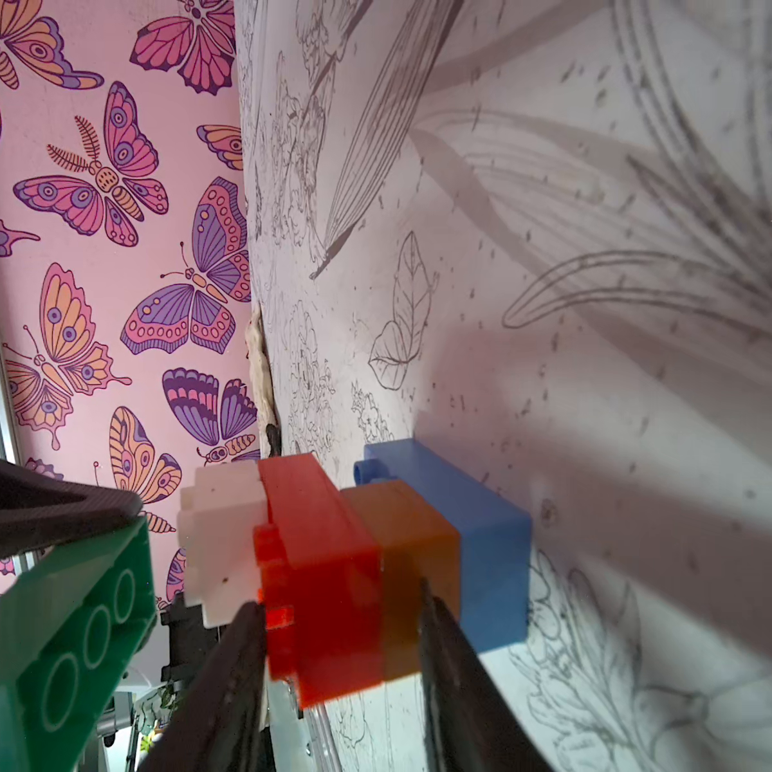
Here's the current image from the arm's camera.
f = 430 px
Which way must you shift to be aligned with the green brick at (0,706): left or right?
Left.
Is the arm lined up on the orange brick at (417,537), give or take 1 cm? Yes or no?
No.
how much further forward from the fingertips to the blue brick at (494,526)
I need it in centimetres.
1.3 cm.
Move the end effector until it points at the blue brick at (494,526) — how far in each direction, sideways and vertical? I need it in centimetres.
Right: 3.5 cm, then up: 1.4 cm.
